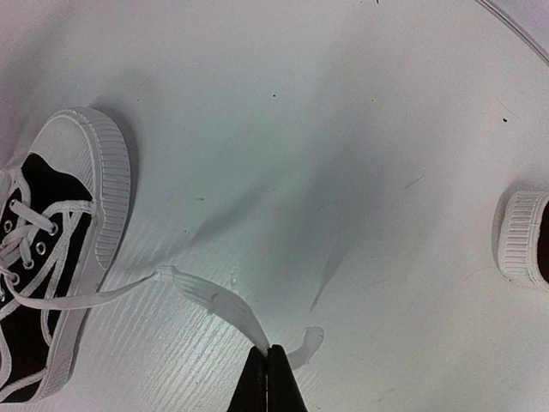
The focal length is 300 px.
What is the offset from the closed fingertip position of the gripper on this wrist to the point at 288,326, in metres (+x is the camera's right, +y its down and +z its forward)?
(0.011, 0.030, 0.095)

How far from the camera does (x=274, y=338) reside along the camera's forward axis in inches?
7.41

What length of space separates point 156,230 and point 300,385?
151 millimetres

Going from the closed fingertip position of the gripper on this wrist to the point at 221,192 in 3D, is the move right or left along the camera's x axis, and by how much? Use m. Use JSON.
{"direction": "left", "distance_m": 0.034}

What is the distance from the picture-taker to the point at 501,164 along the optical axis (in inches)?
7.57

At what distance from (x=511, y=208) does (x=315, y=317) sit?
16.9 cm

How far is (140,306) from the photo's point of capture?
192 millimetres

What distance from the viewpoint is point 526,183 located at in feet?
0.62

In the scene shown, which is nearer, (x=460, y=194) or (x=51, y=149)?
(x=51, y=149)

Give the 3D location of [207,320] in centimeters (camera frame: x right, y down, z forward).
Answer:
(-4.2, 7.8, 19.1)

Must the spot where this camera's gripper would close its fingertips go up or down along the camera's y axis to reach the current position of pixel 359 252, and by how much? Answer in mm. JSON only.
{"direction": "up", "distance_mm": 20}

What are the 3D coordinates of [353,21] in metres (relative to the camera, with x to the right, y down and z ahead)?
(0.071, -0.154, 0.205)

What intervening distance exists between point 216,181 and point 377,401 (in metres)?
0.20

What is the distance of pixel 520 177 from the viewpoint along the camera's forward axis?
0.19 meters

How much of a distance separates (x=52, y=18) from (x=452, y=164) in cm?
41.7

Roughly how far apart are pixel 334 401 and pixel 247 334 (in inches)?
3.35

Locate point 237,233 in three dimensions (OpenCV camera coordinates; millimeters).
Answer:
(-21, 17, 195)

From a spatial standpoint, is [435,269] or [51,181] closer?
[51,181]

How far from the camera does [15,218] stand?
5.87 inches

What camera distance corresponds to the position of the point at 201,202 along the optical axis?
0.20 metres

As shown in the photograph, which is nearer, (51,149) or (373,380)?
(51,149)

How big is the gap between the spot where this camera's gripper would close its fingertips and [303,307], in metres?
0.10

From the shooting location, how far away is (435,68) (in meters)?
0.20

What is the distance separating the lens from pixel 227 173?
0.20m

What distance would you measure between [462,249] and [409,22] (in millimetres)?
195
